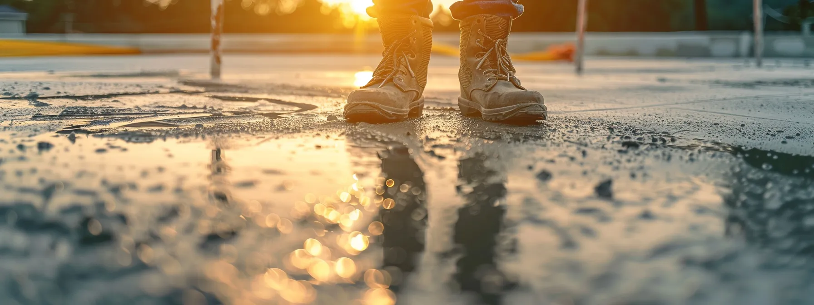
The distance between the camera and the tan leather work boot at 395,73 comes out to 1.95 metres.
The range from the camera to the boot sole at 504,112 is 1.83 metres.
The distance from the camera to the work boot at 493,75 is 1.95 metres.
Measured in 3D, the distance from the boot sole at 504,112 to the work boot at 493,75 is 0.15 metres.
